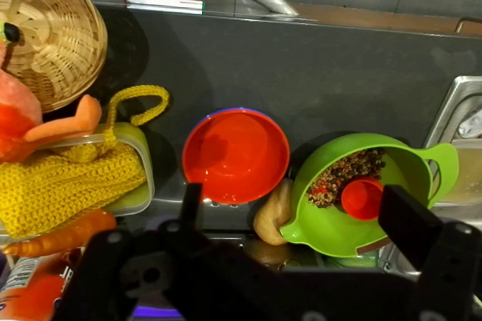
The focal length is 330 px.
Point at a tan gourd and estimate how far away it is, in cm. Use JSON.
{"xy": [274, 212], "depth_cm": 48.0}
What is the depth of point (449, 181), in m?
0.43
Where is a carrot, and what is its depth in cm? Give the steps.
Pixel: (70, 237)
Opposite edges: (20, 256), (114, 217)
Apparent size = √((114 − 20)² + (256 − 217)²) = 102 px
True size ≈ 11.5 cm
Distance = focal length × true size ÷ apparent size = 330 × 11.5 ÷ 102 = 37.2 cm
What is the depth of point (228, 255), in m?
0.09
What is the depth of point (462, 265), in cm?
9.0
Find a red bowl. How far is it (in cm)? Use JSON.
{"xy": [236, 147], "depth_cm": 47.0}
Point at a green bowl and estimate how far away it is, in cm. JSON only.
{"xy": [342, 236], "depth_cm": 50.7}
